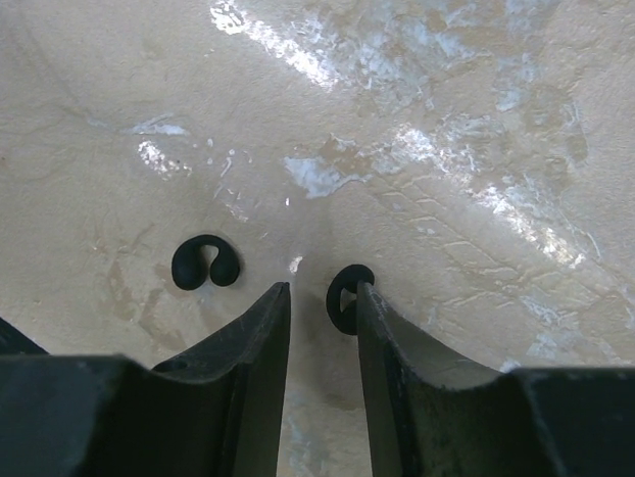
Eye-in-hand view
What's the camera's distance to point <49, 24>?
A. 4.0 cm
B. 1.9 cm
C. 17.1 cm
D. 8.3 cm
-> C
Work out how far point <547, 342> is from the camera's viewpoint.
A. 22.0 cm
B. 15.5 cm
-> B
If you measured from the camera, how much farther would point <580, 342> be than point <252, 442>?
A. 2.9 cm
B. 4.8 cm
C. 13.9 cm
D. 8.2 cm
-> D
